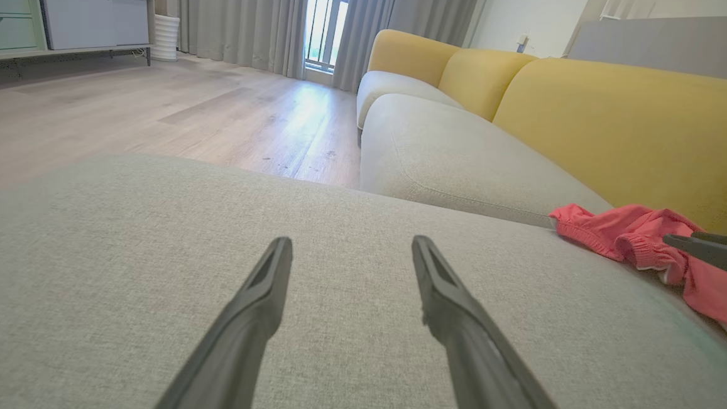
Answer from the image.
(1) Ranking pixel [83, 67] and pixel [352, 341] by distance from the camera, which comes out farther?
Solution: pixel [83, 67]
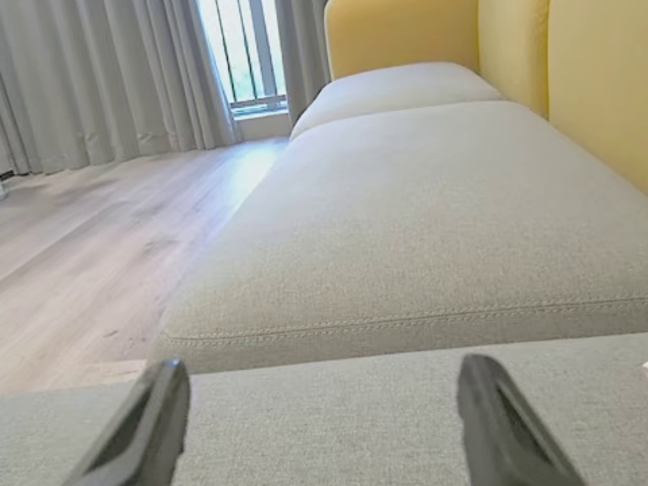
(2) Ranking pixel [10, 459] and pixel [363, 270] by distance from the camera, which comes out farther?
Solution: pixel [363, 270]
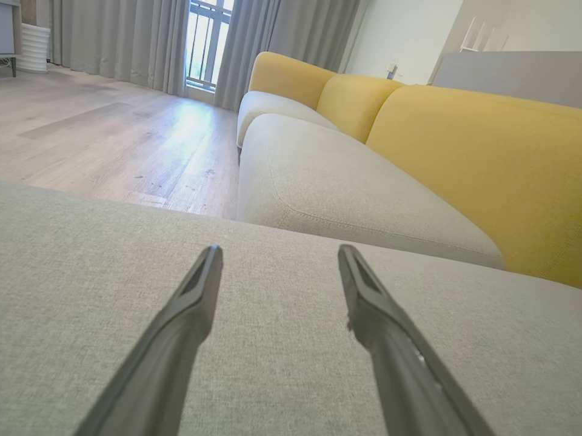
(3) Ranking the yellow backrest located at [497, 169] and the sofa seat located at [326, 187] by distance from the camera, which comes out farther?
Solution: yellow backrest
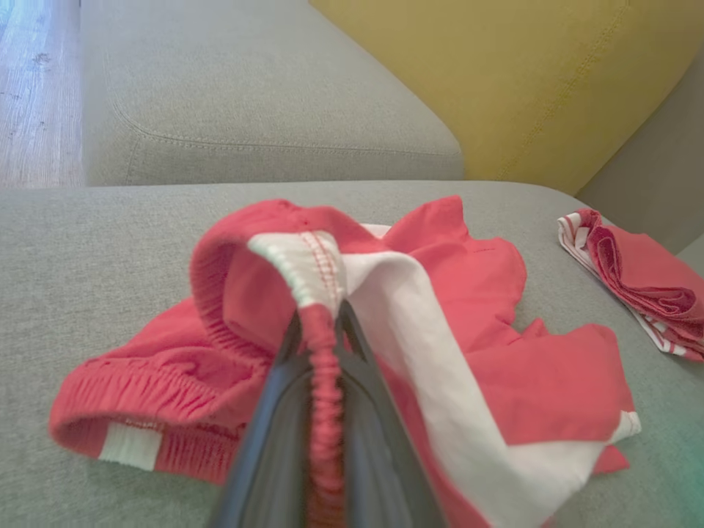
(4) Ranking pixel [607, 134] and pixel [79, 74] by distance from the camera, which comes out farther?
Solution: pixel [79, 74]
